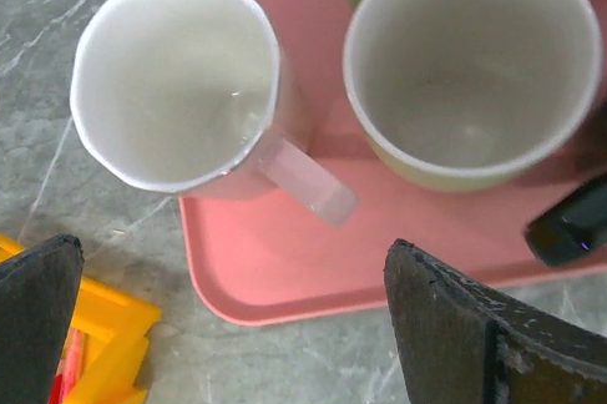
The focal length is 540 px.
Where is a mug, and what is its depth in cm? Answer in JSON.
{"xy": [192, 121], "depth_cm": 28.5}
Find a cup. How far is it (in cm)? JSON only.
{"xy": [471, 62], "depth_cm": 25.1}
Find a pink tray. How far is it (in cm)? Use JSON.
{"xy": [284, 268], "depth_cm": 28.9}
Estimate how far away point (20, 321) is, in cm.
11.1
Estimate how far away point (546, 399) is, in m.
0.066
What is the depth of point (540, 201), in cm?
25.8
